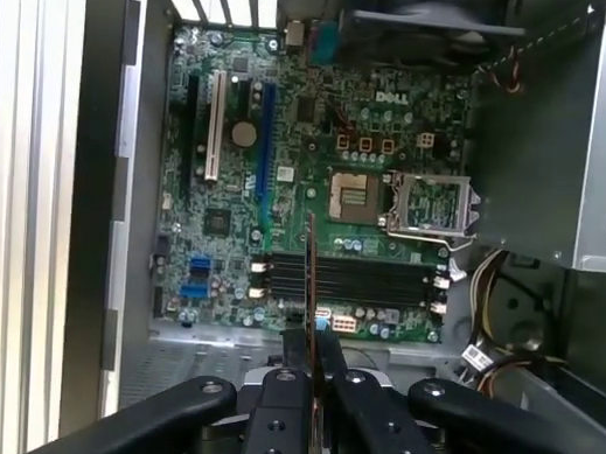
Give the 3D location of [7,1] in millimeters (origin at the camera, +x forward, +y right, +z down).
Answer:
(362, -245, -187)

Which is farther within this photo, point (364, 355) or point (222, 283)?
point (364, 355)

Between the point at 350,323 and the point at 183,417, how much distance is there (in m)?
0.298

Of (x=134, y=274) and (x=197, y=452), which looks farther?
(x=134, y=274)

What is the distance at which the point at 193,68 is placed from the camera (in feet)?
1.207

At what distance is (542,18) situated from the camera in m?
0.276

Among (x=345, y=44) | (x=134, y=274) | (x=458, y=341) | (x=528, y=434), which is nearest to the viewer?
(x=528, y=434)

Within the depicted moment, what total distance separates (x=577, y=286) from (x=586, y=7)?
0.236 meters

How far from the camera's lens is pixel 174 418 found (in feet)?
0.318

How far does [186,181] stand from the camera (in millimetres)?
374

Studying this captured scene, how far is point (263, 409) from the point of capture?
3.94 inches

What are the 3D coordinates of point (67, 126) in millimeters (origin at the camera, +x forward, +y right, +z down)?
(376, -199, -85)

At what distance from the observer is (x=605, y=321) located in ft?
1.171

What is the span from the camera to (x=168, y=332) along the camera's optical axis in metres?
0.394

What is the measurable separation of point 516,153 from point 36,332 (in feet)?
1.350

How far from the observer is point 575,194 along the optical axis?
0.840 ft

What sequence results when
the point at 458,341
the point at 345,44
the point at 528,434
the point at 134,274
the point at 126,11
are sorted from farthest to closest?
the point at 458,341
the point at 134,274
the point at 345,44
the point at 126,11
the point at 528,434

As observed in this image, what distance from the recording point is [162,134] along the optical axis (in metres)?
0.372

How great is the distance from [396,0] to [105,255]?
0.197 meters

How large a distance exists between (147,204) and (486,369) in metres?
0.294

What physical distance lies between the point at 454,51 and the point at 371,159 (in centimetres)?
11.1

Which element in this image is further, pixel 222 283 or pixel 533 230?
pixel 222 283

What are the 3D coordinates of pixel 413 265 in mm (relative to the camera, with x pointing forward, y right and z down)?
(390, 92, 32)
